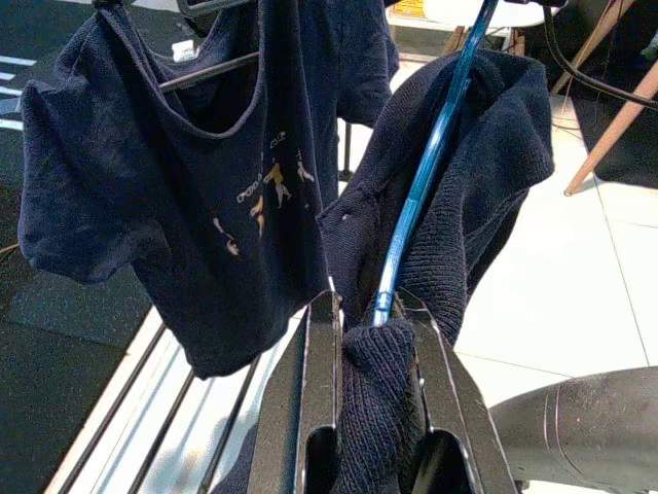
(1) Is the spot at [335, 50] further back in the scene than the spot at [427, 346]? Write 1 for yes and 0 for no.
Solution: 1
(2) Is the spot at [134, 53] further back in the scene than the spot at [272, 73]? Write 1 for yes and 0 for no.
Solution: 0
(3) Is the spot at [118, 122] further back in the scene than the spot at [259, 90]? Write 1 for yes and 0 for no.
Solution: 0
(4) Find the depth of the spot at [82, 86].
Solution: 317 mm.
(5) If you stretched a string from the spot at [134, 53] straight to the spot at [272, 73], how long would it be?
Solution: 133 mm.
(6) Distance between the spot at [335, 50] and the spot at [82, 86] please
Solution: 254 mm.
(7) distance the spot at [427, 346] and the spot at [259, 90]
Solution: 375 mm.
